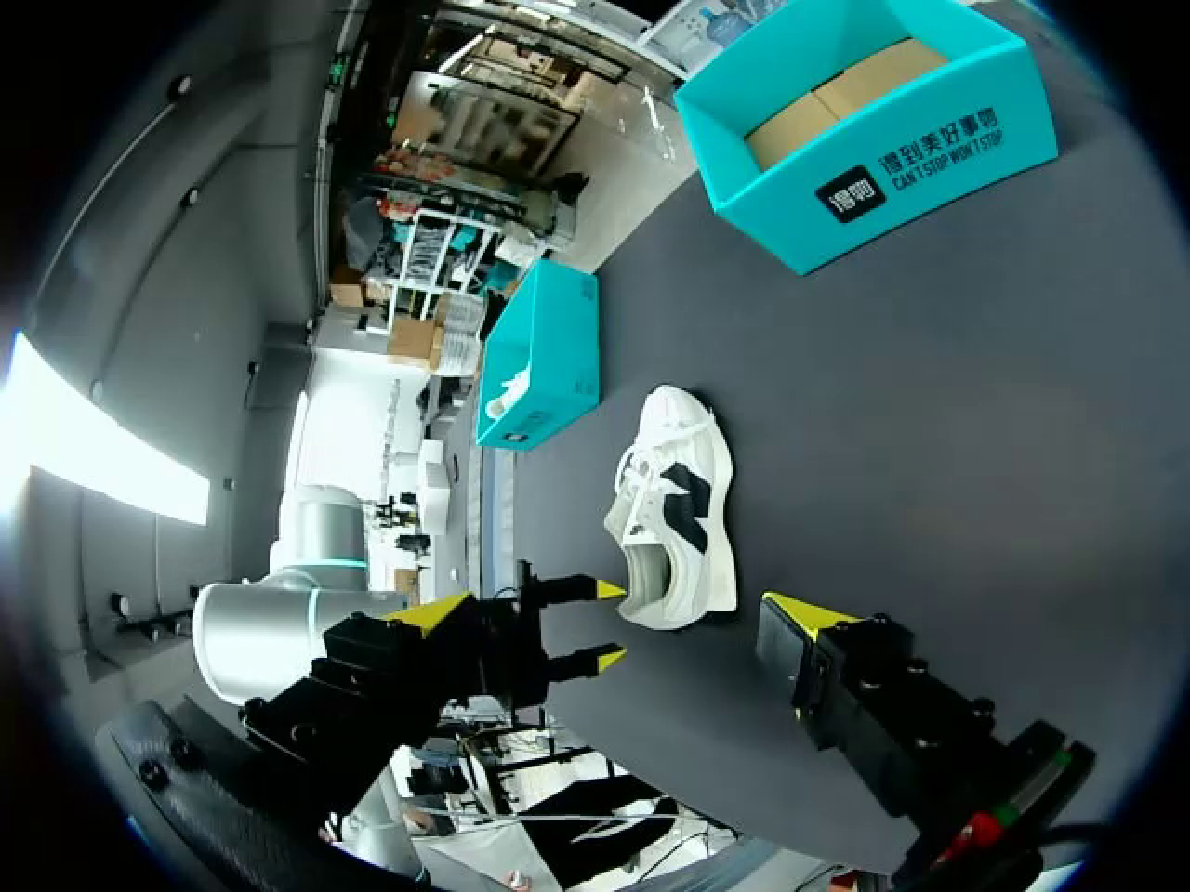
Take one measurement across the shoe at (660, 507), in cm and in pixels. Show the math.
Physical span: about 13.0 cm
Edges: (610, 509), (723, 505)
Span in the image = sqrt((723 - 610)^2 + (509 - 505)^2) = 113 px
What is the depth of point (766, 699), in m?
0.34
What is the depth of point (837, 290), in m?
0.33
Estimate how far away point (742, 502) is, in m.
0.41
